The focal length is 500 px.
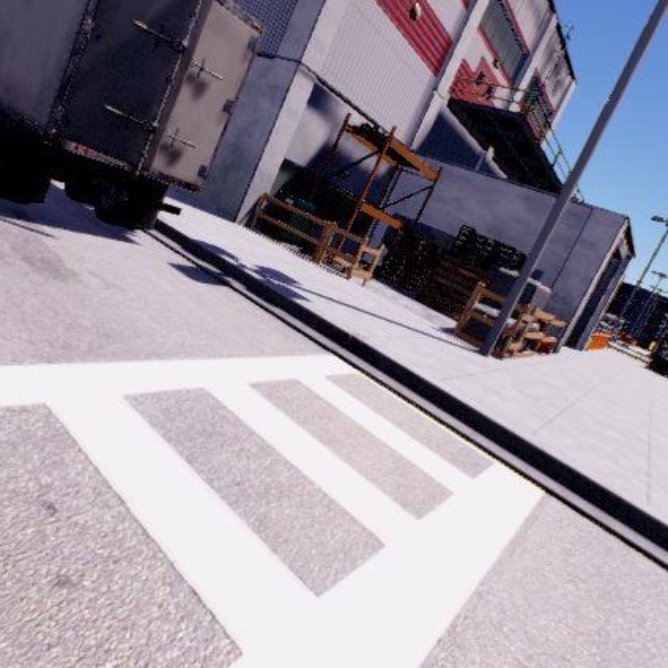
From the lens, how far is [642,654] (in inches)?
148

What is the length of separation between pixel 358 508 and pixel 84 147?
5.65m

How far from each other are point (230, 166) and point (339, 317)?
8.75m

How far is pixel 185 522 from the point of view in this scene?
2764 mm

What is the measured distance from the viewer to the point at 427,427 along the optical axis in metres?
6.00

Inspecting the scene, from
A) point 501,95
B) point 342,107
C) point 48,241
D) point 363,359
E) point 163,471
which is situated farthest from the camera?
point 501,95

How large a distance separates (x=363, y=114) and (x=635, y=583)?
15278 millimetres

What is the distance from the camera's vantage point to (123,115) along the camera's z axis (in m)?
5.96

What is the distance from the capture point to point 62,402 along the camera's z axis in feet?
10.4

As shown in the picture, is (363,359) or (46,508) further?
(363,359)

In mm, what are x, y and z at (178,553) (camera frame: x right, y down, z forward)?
(-772, 1056, 2551)

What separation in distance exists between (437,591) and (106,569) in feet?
6.43

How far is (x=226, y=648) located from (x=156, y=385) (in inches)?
85.2

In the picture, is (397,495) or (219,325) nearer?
(397,495)

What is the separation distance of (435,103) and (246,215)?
10.5 meters

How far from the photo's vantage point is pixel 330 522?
3.41 meters

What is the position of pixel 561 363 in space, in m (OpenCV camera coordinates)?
(6.74, 0.74, 16.29)

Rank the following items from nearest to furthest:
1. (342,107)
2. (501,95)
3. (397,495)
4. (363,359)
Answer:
(397,495), (363,359), (342,107), (501,95)

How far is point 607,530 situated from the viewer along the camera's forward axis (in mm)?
5530

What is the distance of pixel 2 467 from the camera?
8.08ft

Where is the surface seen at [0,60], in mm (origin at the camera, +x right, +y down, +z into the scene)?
(-5005, -4095, 6611)

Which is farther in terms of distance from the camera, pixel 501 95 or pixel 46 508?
pixel 501 95

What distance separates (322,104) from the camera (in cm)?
1511
